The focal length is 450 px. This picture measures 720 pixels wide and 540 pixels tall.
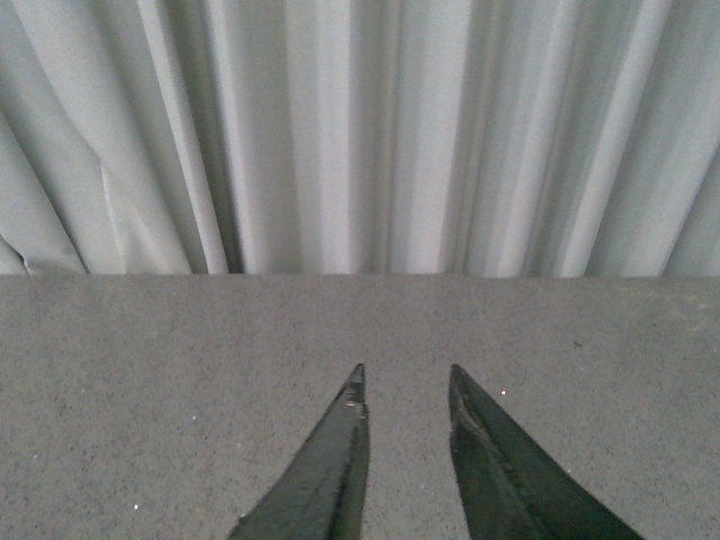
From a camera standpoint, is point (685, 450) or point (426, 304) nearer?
point (685, 450)

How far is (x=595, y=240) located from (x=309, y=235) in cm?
42.6

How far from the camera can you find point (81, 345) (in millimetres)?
516

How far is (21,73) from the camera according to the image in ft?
1.666

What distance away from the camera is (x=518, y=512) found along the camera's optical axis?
0.212ft

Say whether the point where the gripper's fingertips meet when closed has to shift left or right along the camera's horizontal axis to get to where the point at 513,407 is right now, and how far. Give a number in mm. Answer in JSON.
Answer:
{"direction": "right", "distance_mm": 144}

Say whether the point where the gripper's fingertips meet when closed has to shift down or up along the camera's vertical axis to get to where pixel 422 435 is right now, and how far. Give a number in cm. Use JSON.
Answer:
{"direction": "down", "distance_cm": 12.5}

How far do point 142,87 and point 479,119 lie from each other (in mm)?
417

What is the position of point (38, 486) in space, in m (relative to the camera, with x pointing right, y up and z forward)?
(-0.265, -0.174, 0.365)

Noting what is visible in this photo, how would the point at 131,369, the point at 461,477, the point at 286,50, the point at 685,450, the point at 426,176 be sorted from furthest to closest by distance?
the point at 426,176 > the point at 286,50 > the point at 131,369 > the point at 685,450 > the point at 461,477

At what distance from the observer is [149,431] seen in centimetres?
41.2

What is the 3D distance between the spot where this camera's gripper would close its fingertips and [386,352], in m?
0.415

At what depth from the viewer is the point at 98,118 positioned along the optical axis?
506mm

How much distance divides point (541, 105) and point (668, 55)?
15.8 centimetres

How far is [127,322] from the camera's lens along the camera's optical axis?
554 millimetres

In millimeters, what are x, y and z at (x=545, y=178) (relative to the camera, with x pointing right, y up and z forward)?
(246, 129, 594)

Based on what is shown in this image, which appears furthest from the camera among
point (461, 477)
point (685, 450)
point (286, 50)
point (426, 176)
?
point (426, 176)

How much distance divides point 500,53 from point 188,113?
1.247ft

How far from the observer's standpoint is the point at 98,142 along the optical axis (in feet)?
1.709

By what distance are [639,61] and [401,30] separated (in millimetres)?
271

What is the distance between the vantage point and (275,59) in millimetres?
529

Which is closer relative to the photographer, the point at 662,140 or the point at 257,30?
the point at 257,30

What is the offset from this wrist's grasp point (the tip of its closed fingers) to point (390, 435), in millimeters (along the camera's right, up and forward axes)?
(20, -125, 312)

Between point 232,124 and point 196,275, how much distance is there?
0.231 metres

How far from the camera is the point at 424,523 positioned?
0.343 metres

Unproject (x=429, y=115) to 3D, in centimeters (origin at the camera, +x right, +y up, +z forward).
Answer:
(8.5, 19.9, 55.6)

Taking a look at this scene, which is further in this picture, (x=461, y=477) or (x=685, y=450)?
(x=685, y=450)
